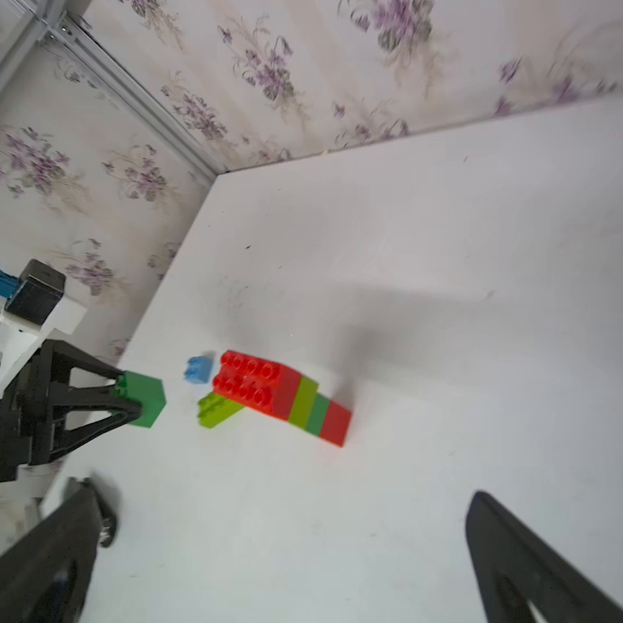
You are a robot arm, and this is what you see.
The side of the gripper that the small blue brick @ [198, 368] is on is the left.
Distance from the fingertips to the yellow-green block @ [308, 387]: 18 cm.
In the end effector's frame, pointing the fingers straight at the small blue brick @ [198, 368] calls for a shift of 11 cm left and 22 cm down.
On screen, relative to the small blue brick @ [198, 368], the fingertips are lower.
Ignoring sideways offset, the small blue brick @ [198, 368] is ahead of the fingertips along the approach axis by 36 cm.
